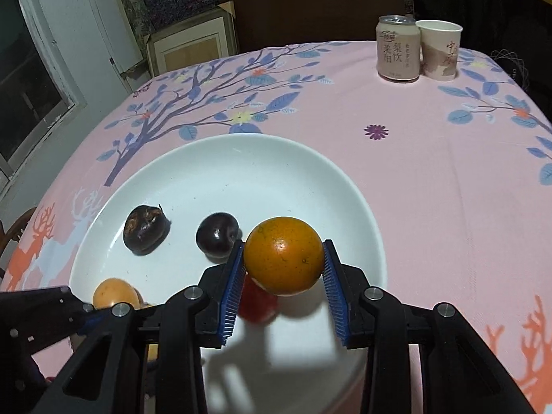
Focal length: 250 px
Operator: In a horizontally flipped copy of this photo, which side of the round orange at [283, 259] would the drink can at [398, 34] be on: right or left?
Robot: left
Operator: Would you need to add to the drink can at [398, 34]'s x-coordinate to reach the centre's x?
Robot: no
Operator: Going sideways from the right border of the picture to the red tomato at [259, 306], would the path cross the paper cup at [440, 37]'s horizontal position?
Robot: yes
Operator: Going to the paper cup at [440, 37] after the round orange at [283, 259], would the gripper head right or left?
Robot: right
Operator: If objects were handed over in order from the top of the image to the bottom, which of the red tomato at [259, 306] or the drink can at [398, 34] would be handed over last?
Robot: the red tomato
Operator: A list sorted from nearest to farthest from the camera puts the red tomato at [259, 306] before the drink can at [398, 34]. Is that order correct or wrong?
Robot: correct
